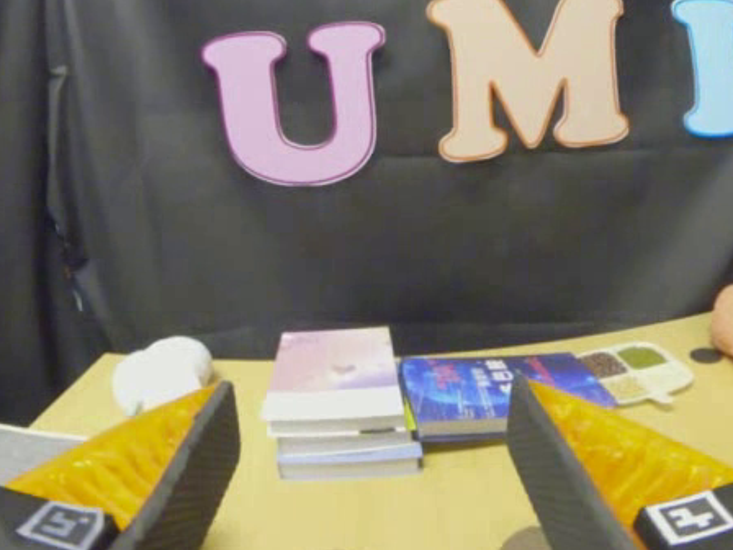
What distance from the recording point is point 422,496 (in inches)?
21.02

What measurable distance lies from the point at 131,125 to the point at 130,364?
540 mm

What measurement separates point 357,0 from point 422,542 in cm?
92.0

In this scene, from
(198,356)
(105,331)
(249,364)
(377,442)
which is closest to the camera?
(377,442)

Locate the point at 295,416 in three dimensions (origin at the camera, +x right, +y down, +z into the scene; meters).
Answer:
(-0.077, 0.179, 0.566)

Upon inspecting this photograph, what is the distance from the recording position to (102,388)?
2.682ft

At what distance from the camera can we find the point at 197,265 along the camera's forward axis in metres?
1.028

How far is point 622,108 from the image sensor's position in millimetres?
855

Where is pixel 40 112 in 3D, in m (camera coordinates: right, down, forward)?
(-0.699, -0.361, 0.936)

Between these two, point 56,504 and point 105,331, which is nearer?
point 56,504

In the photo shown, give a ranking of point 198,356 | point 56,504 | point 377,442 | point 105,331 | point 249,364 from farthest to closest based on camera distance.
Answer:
point 105,331 → point 249,364 → point 198,356 → point 377,442 → point 56,504

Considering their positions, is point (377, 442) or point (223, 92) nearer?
point (377, 442)

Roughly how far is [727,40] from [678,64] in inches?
5.72

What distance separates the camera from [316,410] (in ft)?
1.900

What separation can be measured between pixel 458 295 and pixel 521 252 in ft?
0.483

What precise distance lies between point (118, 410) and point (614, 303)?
0.911m

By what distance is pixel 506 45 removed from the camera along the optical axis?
828 mm

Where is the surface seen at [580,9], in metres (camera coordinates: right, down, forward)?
(0.386, -0.532, 0.792)

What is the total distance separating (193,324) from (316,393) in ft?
1.793

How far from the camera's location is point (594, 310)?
3.252ft

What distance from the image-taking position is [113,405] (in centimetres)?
76.3

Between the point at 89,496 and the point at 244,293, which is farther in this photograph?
the point at 244,293

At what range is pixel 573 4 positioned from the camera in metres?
0.789
